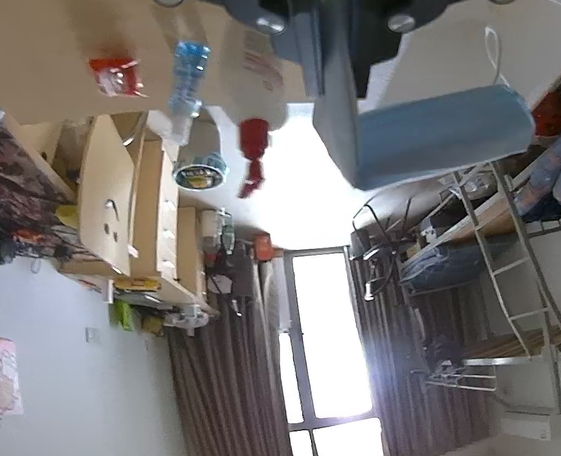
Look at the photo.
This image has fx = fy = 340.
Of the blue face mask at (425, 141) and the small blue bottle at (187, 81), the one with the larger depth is the small blue bottle.
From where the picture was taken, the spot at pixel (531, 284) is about 2.49 metres away.
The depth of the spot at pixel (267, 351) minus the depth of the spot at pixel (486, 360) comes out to 1.26 metres.
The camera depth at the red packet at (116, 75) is 0.34 metres.
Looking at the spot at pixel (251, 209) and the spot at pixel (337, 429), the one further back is the spot at pixel (337, 429).
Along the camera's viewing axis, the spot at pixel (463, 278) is 3.22 metres out.
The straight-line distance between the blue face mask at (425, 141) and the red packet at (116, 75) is 0.37 metres.
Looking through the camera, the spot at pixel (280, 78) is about 0.29 metres away.
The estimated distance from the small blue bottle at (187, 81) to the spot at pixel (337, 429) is 3.71 metres.
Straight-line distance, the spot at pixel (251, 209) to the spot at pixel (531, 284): 2.66 metres.
